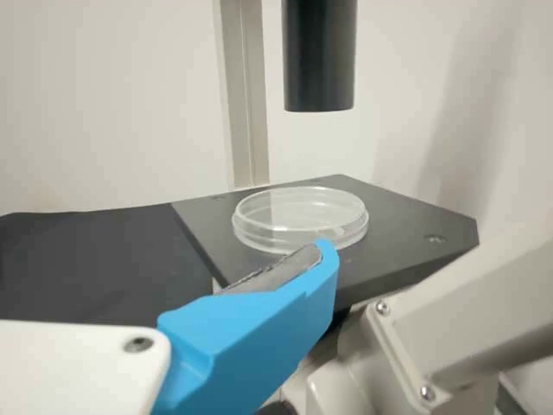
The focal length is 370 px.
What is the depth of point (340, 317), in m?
0.256
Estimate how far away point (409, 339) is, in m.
0.171
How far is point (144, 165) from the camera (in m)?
0.841
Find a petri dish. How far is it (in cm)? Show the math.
Location: (275, 220)
Edge pixels: (233, 224), (368, 215)
Apparent size = sqrt((368 - 233)**2 + (224 - 215)**2) = 135 px
Physical size ~ 8.7 cm
Depth = focal length * physical size / apparent size = 370 * 8.7 / 135 = 23.8 cm
